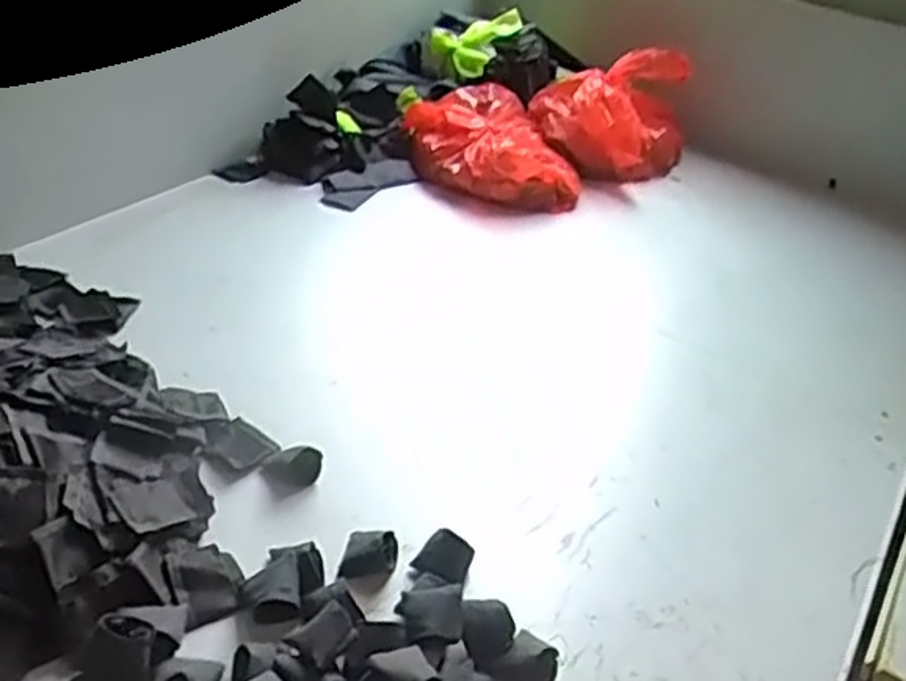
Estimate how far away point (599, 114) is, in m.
1.15
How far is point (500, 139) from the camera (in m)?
1.11
